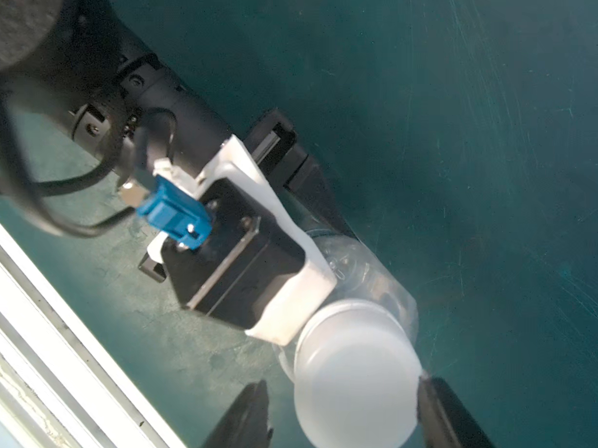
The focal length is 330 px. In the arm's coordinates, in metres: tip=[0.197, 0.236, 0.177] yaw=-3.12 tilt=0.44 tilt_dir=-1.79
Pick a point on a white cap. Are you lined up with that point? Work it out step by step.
White cap: pixel (355, 383)
Spot straight below the gripper: (334, 384)
Error right in the picture ≈ 0.007 m
Error up in the picture ≈ 0.000 m
Picture right, in the arm's axes = (cos(yaw), sin(yaw)) = (cos(-3.12), sin(-3.12)) = (-1.000, -0.022)
Picture up, in the arm's axes = (-sin(yaw), cos(yaw)) = (0.022, -1.000)
Move = error right * picture right + error up * picture up = 0.007 * (-1.000, -0.022) + 0.000 * (0.022, -1.000) = (-0.007, 0.000) m
Target = tip + move = (0.197, 0.236) + (-0.007, 0.000) = (0.190, 0.236) m
Length of the move = sqrt((-0.007)^2 + 0.000^2) = 0.007 m
Lined up (within 0.02 m)? 0.007 < 0.02, so yes
